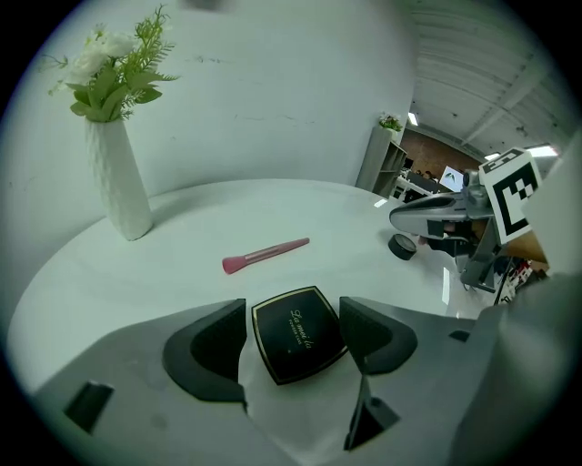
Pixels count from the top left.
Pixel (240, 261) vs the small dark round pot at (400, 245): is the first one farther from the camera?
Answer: no
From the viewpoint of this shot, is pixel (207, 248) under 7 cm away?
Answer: no
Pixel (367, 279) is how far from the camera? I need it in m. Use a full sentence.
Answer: Measured from the camera, pixel (367, 279) is 0.154 m away.
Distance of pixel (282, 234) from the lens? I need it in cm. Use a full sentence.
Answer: Pixel (282, 234) appears at a camera distance of 20.3 cm.
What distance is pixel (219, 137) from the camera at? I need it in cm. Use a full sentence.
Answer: Pixel (219, 137) lies at roughly 28.7 cm from the camera.
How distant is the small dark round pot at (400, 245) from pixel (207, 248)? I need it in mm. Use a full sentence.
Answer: Taking depth into account, pixel (207, 248) and the small dark round pot at (400, 245) are 285 mm apart.
